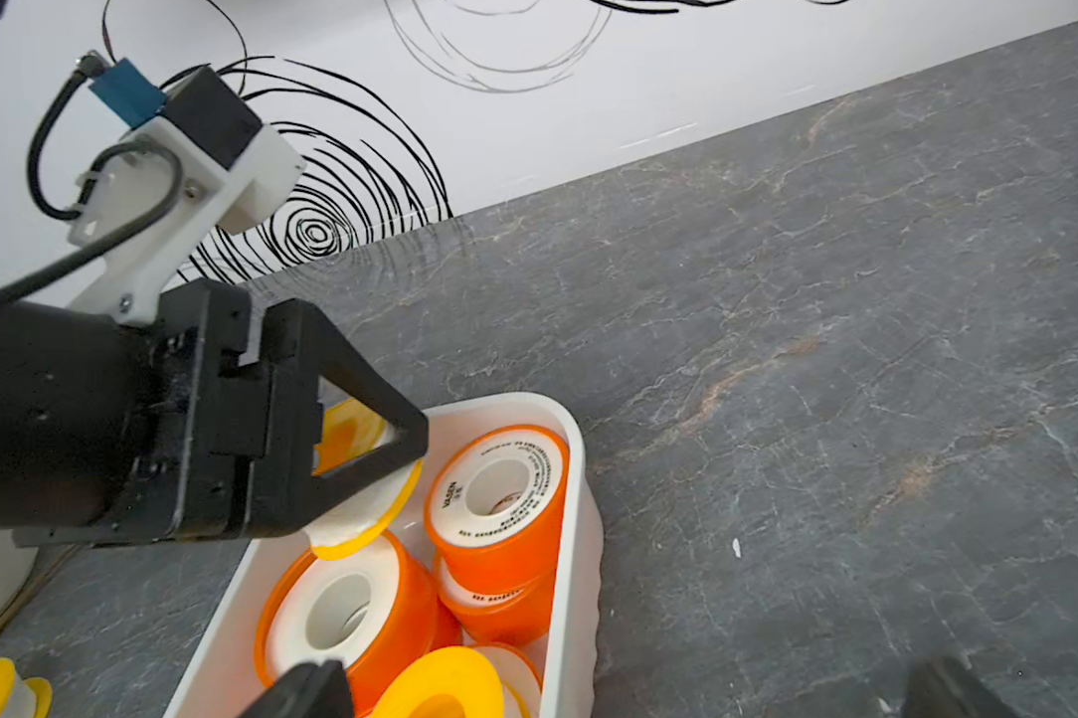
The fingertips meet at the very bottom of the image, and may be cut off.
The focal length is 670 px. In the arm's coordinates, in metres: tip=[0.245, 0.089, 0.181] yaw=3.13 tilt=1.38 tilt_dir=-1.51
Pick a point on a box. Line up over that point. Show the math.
Box: at (569, 649)
Going straight down, the gripper lands: below the picture
Error right in the picture: about -0.065 m
Error up in the picture: about 0.073 m
Picture right, in the arm's axes = (cos(yaw), sin(yaw)) = (cos(3.13), sin(3.13)) = (-1.000, 0.012)
Picture up, in the arm's axes = (-sin(yaw), cos(yaw)) = (-0.012, -1.000)
Move = error right * picture right + error up * picture up = -0.065 * (-1.000, 0.012) + 0.073 * (-0.012, -1.000) = (0.064, -0.074) m
New position = tip + move = (0.245, 0.089) + (0.064, -0.074) = (0.309, 0.015) m
Distance to move = sqrt(0.064^2 + (-0.074)^2) = 0.098 m
Lined up to begin with (within 0.02 m)? 0.098 >= 0.02, so no
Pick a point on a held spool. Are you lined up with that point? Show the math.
Held spool: at (361, 530)
Going straight down, the gripper lands: below the picture
Error right in the picture: about -0.140 m
Error up in the picture: about 0.111 m
Picture right, in the arm's axes = (cos(yaw), sin(yaw)) = (cos(3.13), sin(3.13)) = (-1.000, 0.012)
Picture up, in the arm's axes = (-sin(yaw), cos(yaw)) = (-0.012, -1.000)
Move = error right * picture right + error up * picture up = -0.140 * (-1.000, 0.012) + 0.111 * (-0.012, -1.000) = (0.139, -0.113) m
New position = tip + move = (0.245, 0.089) + (0.139, -0.113) = (0.384, -0.024) m
Distance to move = sqrt(0.139^2 + (-0.113)^2) = 0.179 m
Lined up (within 0.02 m)? 0.179 >= 0.02, so no
